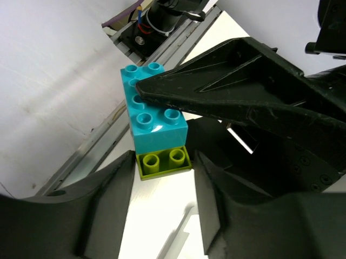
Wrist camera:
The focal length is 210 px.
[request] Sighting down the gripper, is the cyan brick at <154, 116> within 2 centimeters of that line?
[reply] No
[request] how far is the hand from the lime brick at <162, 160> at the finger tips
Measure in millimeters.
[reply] My estimate: 16 millimeters.
